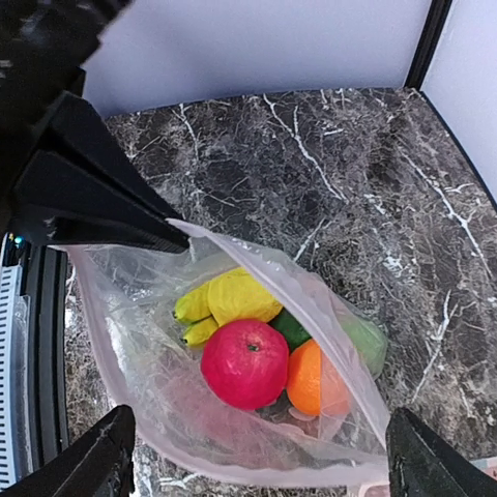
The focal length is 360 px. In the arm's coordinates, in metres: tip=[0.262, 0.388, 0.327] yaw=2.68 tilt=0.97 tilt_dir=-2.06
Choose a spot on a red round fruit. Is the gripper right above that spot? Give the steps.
Red round fruit: at (245, 354)
Going straight down, the gripper lands at: (250, 433)
Offset right in the image ≈ -0.006 m
Offset up in the image ≈ 0.061 m
Image right, in the arm's axes = (cos(yaw), sin(yaw)) = (cos(2.68), sin(2.68)) = (-0.895, 0.445)
Image up, in the arm's axes = (-sin(yaw), cos(yaw)) = (-0.445, -0.895)
Move = offset right × image right + offset up × image up = -0.006 × (-0.895, 0.445) + 0.061 × (-0.445, -0.895) = (-0.022, -0.057) m
Target = tip + move = (0.262, 0.388) + (-0.022, -0.057) = (0.240, 0.331) m
Length of the move = √((-0.022)² + (-0.057)²) = 0.061 m
Lined up (within 0.02 m)? 0.061 ≥ 0.02, so no
